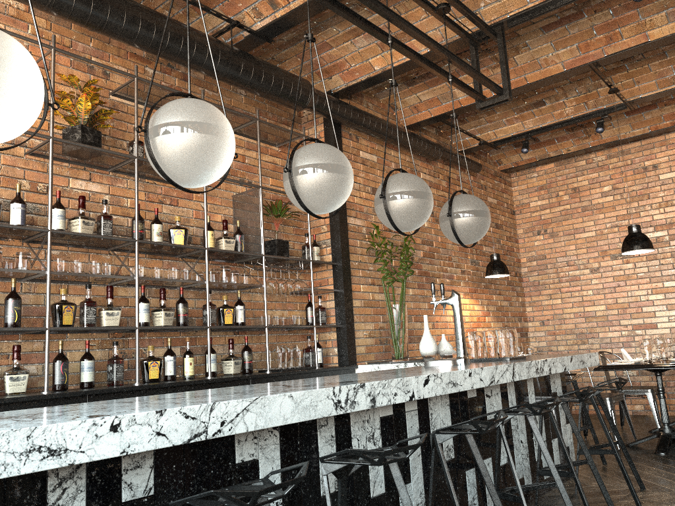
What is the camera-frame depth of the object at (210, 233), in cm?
451.8
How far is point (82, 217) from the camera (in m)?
3.67
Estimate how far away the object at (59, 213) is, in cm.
364.0
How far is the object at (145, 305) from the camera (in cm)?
399.0
